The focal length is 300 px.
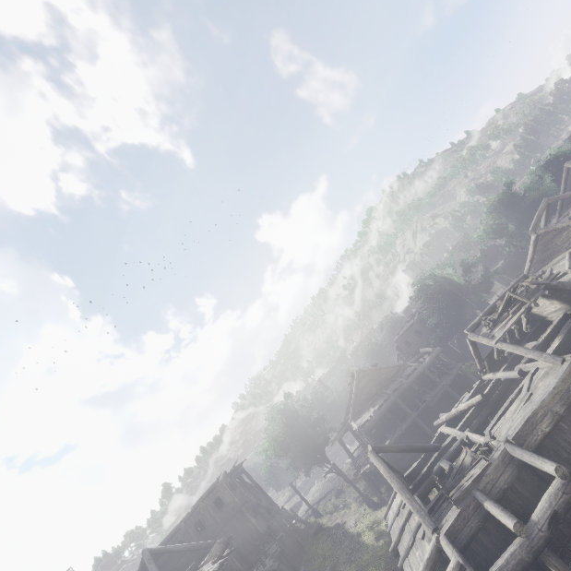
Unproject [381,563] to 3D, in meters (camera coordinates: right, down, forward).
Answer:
(5.94, 17.12, 18.25)

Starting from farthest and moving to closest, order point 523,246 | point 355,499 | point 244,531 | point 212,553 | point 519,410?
point 523,246 → point 355,499 → point 244,531 → point 212,553 → point 519,410

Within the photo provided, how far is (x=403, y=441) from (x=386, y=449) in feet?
45.2

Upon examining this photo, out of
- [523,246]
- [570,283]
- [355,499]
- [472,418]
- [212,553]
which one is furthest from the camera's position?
[523,246]

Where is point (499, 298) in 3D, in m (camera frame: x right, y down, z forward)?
(13.27, 0.82, 18.15)

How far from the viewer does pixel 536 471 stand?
37.5ft

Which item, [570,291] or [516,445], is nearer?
[516,445]

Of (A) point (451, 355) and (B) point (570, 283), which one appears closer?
(B) point (570, 283)

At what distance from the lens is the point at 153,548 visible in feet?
71.4

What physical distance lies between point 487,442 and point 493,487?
177cm

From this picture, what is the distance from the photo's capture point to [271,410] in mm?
40389

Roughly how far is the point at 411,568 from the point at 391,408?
1819cm

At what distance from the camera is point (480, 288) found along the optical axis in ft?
116

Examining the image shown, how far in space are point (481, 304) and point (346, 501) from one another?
1044 inches

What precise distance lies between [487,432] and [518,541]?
5.07 meters

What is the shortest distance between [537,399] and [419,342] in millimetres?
27227

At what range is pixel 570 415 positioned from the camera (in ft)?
39.1

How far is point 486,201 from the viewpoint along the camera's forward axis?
41.5 m

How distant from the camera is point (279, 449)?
3687 centimetres

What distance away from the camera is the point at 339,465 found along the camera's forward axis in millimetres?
61563

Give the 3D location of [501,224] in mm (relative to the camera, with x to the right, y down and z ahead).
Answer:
(30714, -8606, 41557)

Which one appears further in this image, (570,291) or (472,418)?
(472,418)

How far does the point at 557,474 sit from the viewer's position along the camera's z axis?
9623 millimetres
